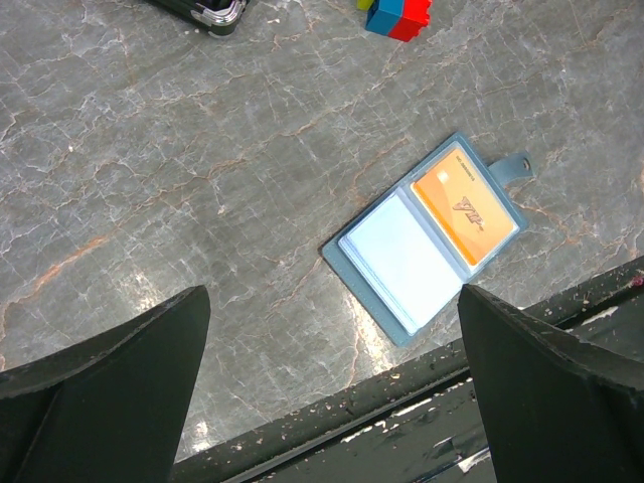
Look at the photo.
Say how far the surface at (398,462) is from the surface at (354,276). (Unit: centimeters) 15.5 centimeters
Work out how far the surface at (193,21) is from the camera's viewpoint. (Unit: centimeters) 30.9 centimeters
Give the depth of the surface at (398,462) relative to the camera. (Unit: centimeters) 34.5 centimeters
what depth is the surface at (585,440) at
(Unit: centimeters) 7.3 centimeters
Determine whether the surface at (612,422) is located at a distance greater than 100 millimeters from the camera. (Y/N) N
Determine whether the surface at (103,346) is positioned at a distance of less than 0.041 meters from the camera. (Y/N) N
